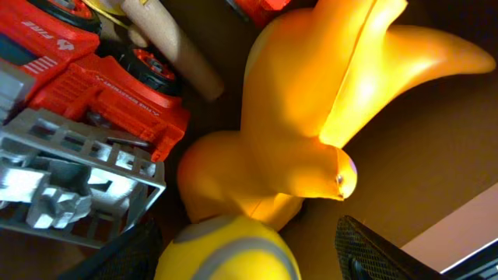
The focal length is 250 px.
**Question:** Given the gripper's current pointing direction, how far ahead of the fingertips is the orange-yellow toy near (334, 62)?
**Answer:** 16 mm.

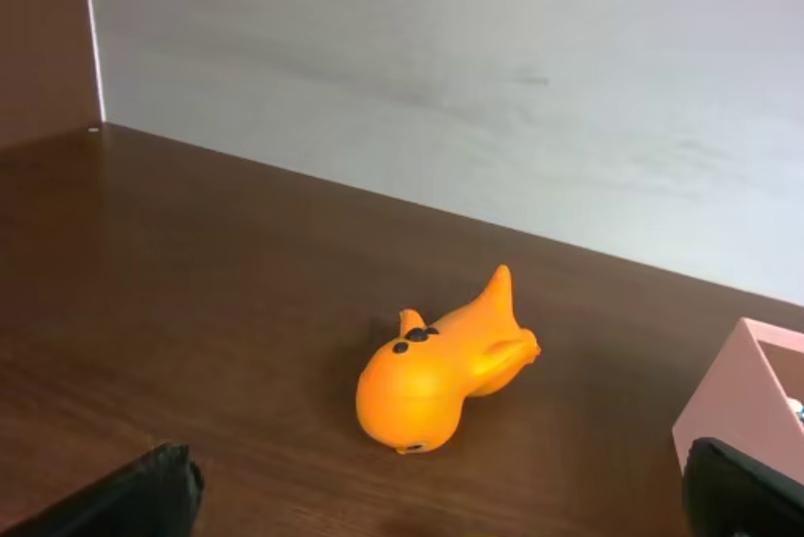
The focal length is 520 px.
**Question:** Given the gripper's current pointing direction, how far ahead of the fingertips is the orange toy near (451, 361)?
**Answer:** 178 mm.

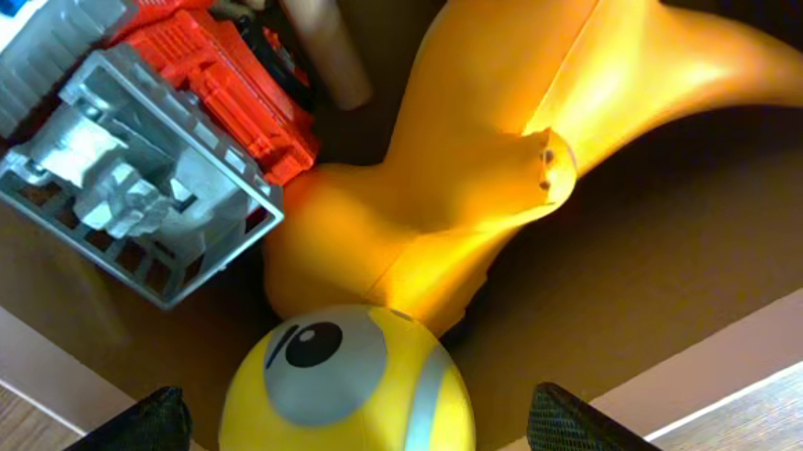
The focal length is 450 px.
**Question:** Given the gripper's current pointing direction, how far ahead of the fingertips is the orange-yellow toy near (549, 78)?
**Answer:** 31 mm.

